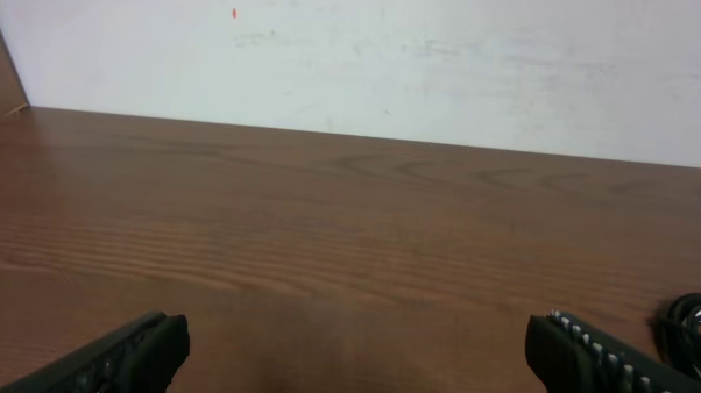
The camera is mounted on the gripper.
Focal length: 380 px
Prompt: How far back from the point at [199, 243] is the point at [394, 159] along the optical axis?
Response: Around 183 mm

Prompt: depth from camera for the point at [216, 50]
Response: Around 564 mm

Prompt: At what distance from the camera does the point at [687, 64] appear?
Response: Around 531 mm

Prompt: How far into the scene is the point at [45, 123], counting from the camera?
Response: Around 574 mm

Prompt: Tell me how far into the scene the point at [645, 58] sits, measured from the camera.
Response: Around 530 mm

